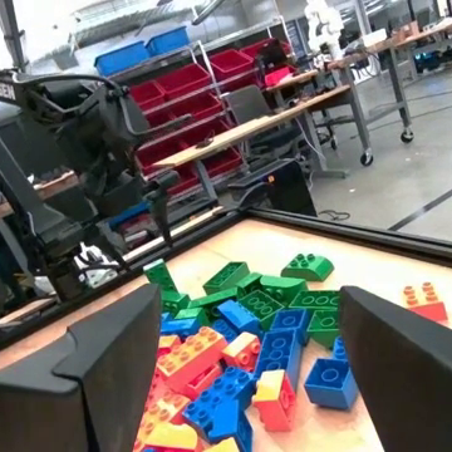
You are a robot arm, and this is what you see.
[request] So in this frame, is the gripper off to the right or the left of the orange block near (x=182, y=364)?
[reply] Right.
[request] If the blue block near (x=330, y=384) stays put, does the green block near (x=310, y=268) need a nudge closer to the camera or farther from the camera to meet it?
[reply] Closer.
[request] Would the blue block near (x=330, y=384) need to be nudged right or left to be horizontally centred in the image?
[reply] Left.
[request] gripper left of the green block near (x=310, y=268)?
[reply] Yes.
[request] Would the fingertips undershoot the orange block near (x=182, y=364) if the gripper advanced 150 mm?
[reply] Yes.
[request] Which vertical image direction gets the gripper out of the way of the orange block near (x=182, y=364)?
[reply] Up.
